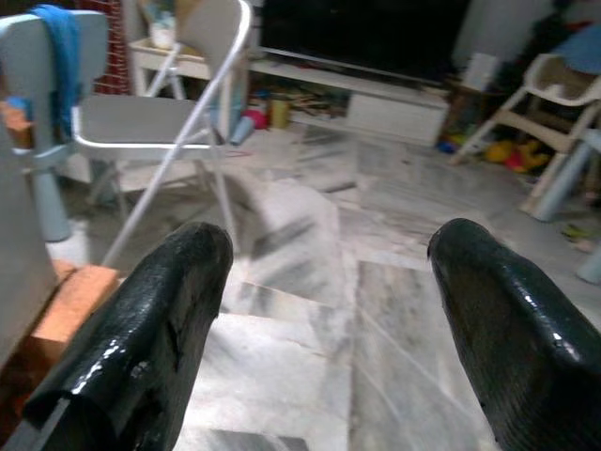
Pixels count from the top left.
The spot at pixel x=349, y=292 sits 118 centimetres from the camera.
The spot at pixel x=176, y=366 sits 7 centimetres from the camera.
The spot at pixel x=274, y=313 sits 106 centimetres from the camera.
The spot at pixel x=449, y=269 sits 9 centimetres from the camera.
